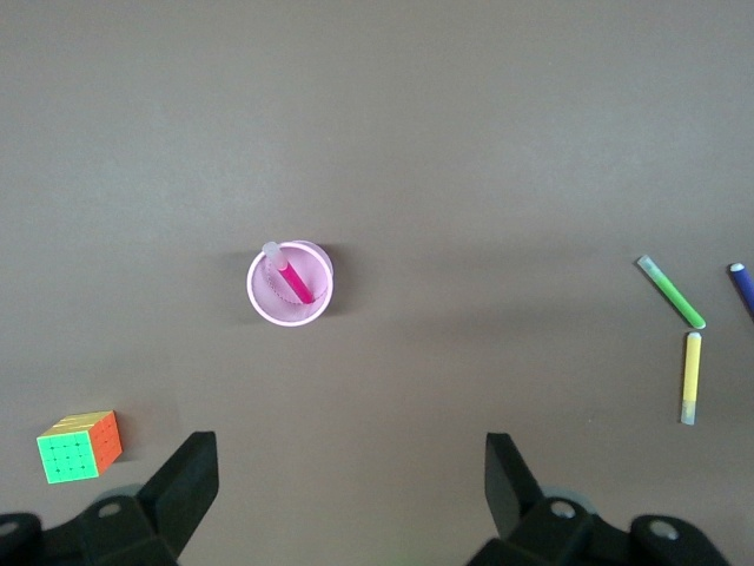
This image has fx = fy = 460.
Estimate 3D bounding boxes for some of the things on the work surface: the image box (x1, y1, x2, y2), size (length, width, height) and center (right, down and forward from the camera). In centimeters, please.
rubik's cube: [37, 410, 123, 483], [6.7, 6.6, 5.7], [-36.4, 19.8, 56.6] cm

